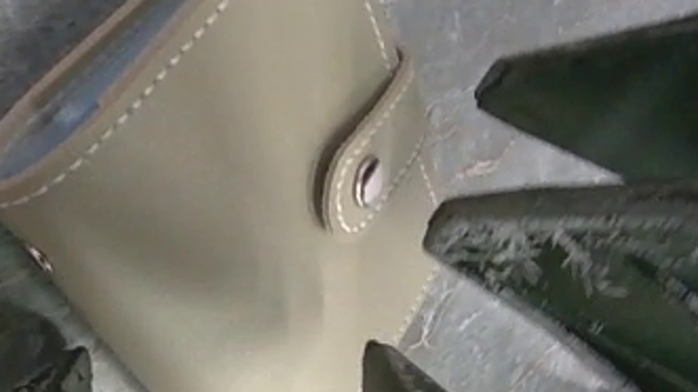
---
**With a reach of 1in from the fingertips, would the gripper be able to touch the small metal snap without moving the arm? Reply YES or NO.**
NO

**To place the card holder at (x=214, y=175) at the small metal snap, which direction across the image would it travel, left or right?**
right

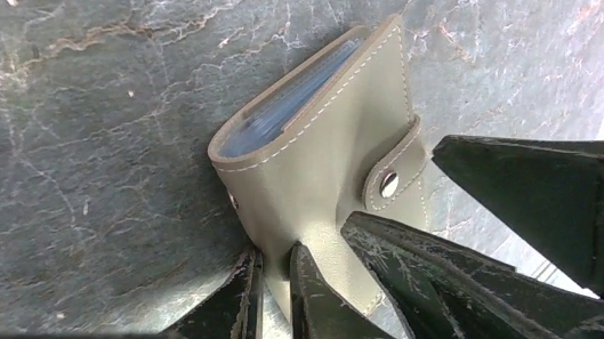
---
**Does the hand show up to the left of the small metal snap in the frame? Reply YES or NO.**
YES

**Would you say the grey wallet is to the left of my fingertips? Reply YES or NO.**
NO

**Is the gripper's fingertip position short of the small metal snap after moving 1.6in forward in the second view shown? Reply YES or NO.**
NO

